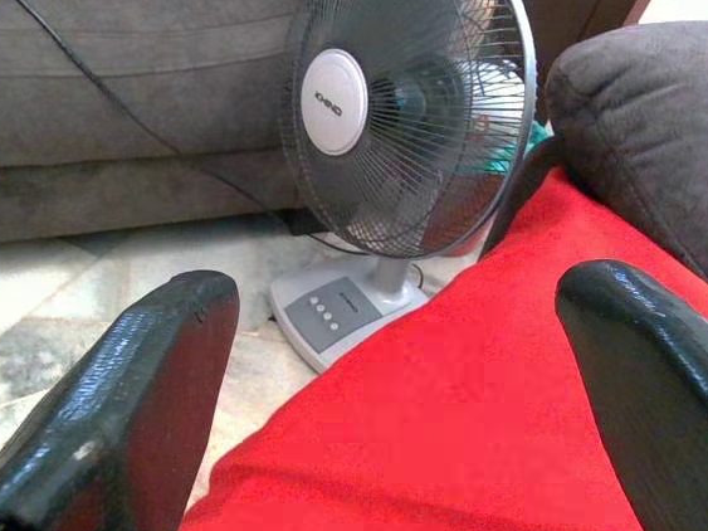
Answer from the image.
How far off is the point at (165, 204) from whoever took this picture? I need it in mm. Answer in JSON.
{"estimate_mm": 737}

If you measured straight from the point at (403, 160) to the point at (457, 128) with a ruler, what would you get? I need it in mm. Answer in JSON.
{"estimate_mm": 60}

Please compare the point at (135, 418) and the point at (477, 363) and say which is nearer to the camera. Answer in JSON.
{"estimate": "point at (135, 418)"}

